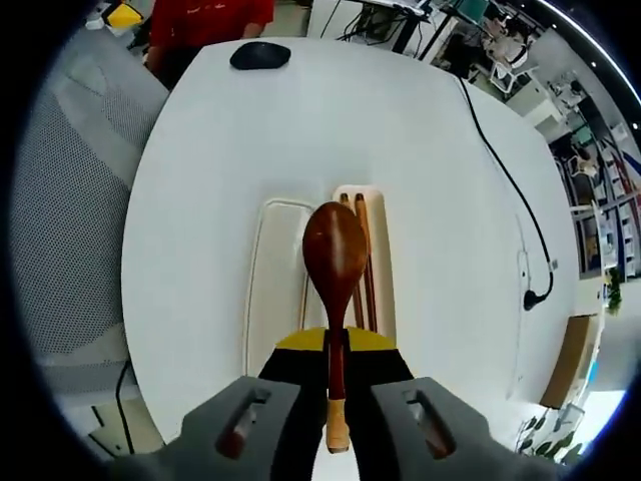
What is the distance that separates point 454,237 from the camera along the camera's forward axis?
0.767ft

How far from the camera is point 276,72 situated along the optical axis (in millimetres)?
246

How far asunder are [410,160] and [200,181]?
0.819 ft

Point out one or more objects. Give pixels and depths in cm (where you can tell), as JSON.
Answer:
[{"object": "mesh chair", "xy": [75, 201]}, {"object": "open cutlery case", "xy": [385, 263], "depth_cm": 18.7}, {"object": "mouse", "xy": [258, 54]}, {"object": "dark wooden spoon", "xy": [335, 250], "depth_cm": 12.2}]

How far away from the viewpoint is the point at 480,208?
25.6 centimetres

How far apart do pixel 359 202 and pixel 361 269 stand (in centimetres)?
9.5

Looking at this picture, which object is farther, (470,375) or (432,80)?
(432,80)

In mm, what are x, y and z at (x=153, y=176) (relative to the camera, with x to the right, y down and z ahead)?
(-214, -70, 181)

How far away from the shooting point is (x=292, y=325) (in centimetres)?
17.9

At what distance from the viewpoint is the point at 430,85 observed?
311mm

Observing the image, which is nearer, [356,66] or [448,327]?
[448,327]

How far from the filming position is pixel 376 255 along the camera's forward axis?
0.195 m

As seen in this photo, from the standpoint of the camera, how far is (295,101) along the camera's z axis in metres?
0.237

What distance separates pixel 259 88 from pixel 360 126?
0.501ft

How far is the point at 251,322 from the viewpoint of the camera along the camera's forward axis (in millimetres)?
172

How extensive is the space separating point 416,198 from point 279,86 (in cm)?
24.0

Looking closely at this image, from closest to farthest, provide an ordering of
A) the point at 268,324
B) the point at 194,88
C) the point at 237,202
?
the point at 268,324, the point at 237,202, the point at 194,88

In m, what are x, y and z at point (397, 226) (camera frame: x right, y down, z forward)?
(0.071, -0.009, 0.221)
